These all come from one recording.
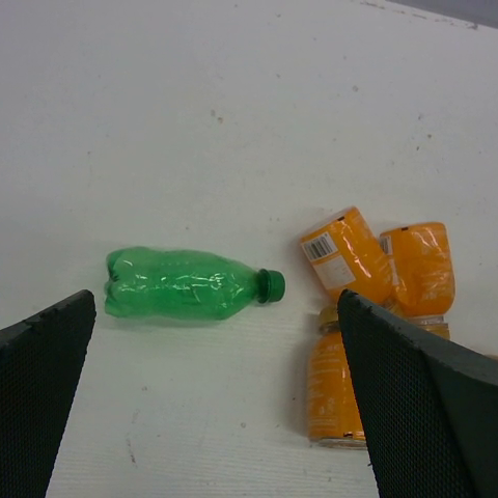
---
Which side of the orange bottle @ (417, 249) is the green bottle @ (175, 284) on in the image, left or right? Left.
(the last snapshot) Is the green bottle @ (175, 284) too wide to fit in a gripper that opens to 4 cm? Yes.
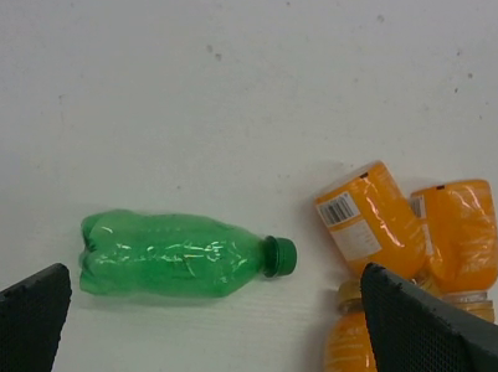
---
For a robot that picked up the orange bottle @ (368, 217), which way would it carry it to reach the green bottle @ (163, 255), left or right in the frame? Left.
